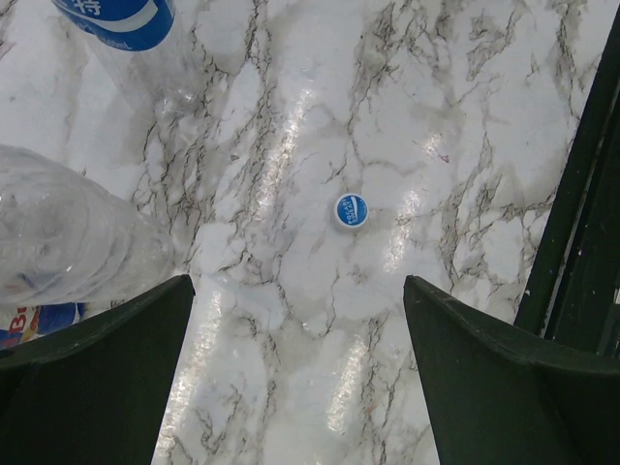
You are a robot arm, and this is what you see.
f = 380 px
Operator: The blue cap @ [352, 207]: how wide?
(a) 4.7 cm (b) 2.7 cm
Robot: b
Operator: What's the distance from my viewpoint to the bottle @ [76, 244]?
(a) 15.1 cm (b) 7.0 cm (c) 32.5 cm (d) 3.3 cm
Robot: a
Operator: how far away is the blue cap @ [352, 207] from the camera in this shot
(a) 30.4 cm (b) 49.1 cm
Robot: a
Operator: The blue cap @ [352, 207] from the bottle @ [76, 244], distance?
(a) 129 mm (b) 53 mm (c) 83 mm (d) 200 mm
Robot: d
